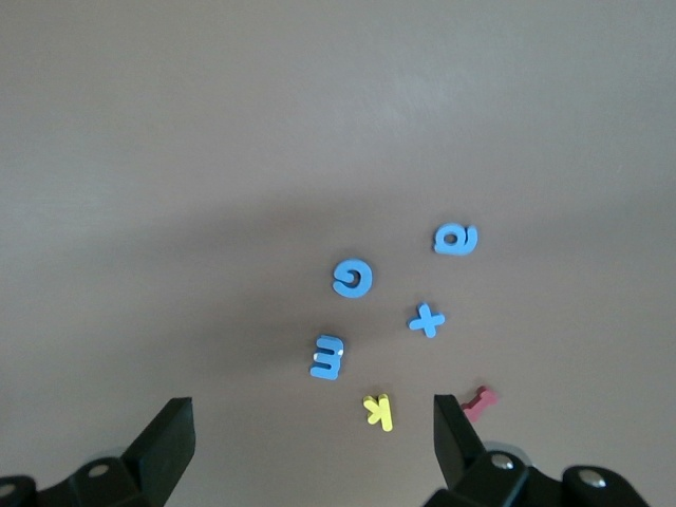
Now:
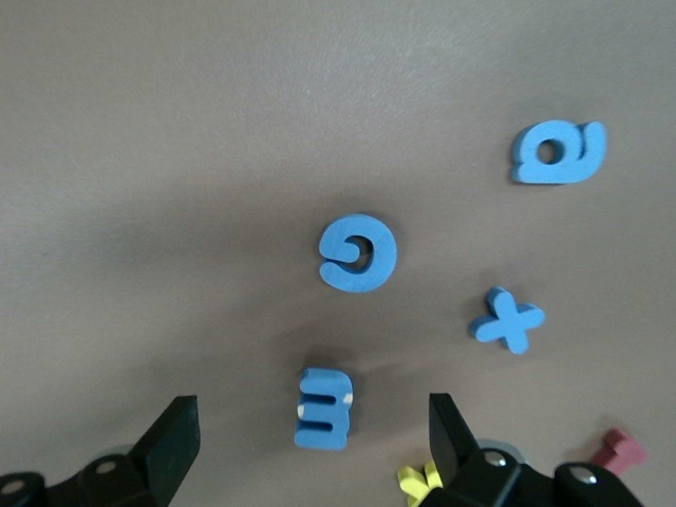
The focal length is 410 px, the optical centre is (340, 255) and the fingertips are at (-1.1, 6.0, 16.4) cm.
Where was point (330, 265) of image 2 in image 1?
[338, 283]
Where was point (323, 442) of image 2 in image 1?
[325, 374]
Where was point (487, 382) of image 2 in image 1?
[414, 351]
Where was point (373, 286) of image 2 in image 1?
[359, 295]
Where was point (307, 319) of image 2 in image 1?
[324, 309]
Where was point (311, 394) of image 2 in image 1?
[321, 348]
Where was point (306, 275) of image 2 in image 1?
[325, 286]
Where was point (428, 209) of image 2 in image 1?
[390, 259]
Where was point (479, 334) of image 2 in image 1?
[411, 325]
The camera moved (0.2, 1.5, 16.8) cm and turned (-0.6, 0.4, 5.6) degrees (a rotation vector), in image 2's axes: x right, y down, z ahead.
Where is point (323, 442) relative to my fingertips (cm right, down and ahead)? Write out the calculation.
Same point in image 1: (325, 374)
Lens distortion: small
Corrected for the turn = (325, 374) rotated by (0.6, -0.4, -5.6) degrees = (334, 370)
Disparity in y = 370 - 442 = -72 px
Pixels from centre = 370 - 255 = 115 px
Depth = (focal length * move down - pixels from centre * move ahead) / disparity = (410 * 1.5 - 115 * 16.8) / (-72) = (615 - 1932) / (-72) = -1317 / (-72) = 18.3 cm
Right of the camera = (x - centre x) * depth / focal length = (323 - 340) * 18.3 / 410 = -0.8 cm
Down from the camera = (y - centre y) * depth / focal length = (442 - 255) * 18.3 / 410 = 8.3 cm
Offset = (right, down, depth) - fingertips = (-0.8, 8.3, 18.3) - (-1.1, 6.0, 16.4) = (0.3, 2.3, 1.9) cm
Is that point where the fingertips would close? no
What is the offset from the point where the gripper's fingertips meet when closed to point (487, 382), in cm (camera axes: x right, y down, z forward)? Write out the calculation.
Same point in image 1: (414, 351)
Lens distortion: small
Corrected for the turn = (414, 351) rotated by (0.6, -0.4, -5.6) degrees = (420, 339)
Disparity in x = 420 - 487 = -67 px
Pixels from centre = 420 - 340 = 80 px
Depth = (focal length * move right - pixels from centre * move ahead) / disparity = (410 * 0.2 - 80 * 16.8) / (-67) = (82 - 1344) / (-67) = -1262 / (-67) = 18.8 cm
Right of the camera = (x - centre x) * depth / focal length = (487 - 340) * 18.8 / 410 = 6.7 cm
Down from the camera = (y - centre y) * depth / focal length = (382 - 255) * 18.8 / 410 = 5.8 cm
Offset = (right, down, depth) - fingertips = (6.7, 5.8, 18.8) - (-1.1, 6.0, 16.4) = (7.8, -0.2, 2.4) cm
Is that point where the fingertips would close? no
